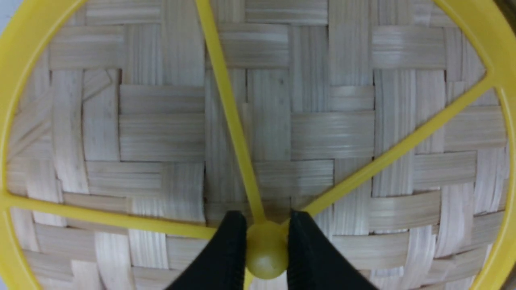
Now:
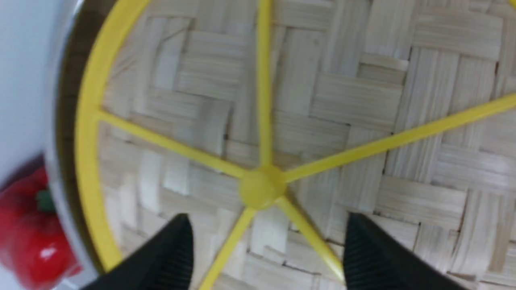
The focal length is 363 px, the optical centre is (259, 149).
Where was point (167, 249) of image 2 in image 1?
on the gripper
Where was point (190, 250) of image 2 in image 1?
on the gripper
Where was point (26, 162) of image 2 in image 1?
hidden
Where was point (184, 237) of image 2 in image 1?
on the gripper
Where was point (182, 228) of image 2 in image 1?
on the gripper
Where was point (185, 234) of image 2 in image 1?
on the gripper
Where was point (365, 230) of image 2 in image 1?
on the gripper
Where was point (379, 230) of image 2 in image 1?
on the gripper
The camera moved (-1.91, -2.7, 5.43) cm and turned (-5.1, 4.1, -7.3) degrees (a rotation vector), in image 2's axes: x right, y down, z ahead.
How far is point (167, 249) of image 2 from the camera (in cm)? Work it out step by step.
In image 1: it moves with the camera, so can't triangulate
Depth by eye ~ 9.1 cm
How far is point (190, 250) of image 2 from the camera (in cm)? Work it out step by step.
In image 1: it moves with the camera, so can't triangulate
Depth by eye ~ 11.1 cm
